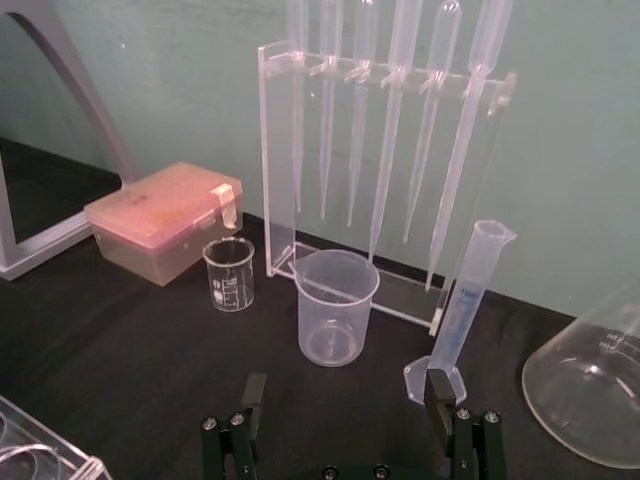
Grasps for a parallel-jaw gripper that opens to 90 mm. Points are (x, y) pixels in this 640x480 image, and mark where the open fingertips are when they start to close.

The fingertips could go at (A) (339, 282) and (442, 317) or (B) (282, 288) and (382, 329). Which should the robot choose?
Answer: B

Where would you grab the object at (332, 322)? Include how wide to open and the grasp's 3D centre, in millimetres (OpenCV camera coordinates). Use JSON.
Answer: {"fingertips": [[274, 300], [390, 311]], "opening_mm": 81, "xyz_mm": [6, 41, 273]}

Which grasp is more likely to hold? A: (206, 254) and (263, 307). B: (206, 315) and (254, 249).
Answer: A

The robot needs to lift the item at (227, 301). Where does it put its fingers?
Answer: [[179, 284], [281, 288]]

